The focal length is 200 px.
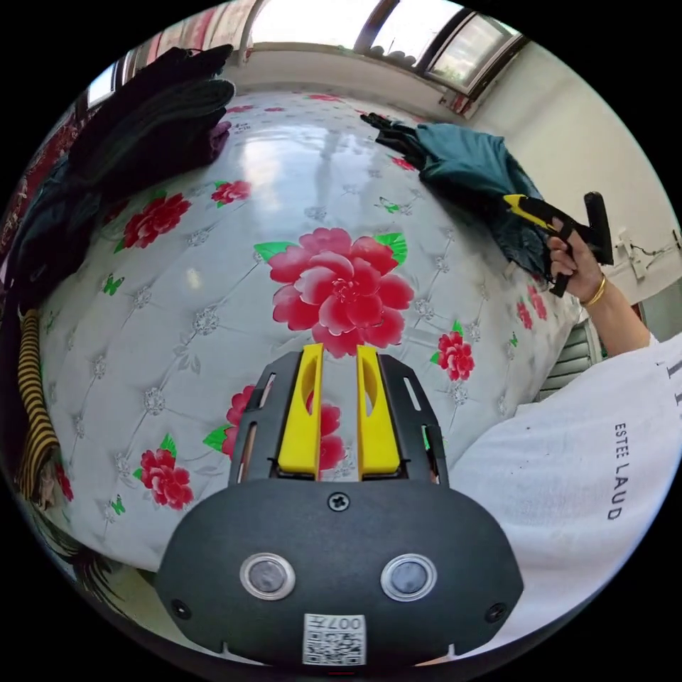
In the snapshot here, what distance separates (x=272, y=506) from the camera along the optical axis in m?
0.04

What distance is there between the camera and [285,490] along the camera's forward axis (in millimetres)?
47

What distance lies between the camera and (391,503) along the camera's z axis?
4.4 centimetres

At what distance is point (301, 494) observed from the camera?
46 millimetres

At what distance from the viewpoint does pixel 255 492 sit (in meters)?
0.04

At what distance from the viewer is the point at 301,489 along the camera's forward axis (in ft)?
0.16

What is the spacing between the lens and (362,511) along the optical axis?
1.68 inches

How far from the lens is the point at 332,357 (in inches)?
10.44
